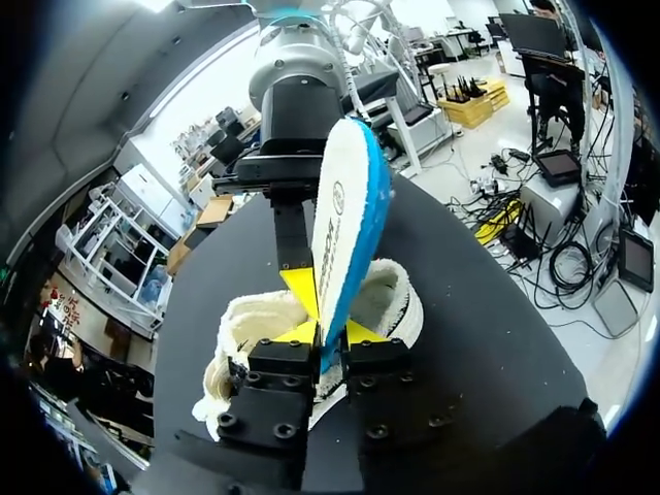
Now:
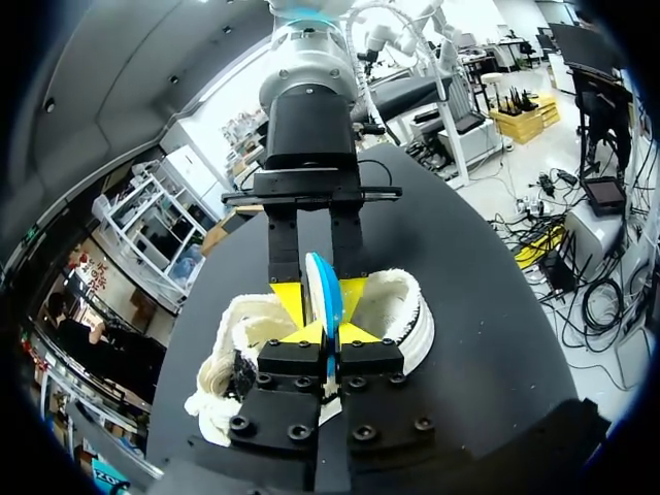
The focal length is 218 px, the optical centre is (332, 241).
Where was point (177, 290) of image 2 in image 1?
[149, 314]
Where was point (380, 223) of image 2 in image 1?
hidden
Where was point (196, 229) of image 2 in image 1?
[158, 249]
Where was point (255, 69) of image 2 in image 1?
[203, 79]
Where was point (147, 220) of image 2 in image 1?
[110, 246]
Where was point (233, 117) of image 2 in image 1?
[184, 130]
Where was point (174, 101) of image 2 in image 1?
[125, 119]
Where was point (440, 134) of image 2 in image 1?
[390, 127]
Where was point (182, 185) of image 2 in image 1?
[138, 205]
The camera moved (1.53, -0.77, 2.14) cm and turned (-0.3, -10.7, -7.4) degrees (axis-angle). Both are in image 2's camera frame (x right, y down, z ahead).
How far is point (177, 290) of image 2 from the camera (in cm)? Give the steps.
In image 1: (149, 314)
Lens distortion: too large to triangulate
Depth ≈ 245.8 cm
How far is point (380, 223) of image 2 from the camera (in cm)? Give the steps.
In image 1: hidden, so can't triangulate
Depth ≈ 28.5 cm
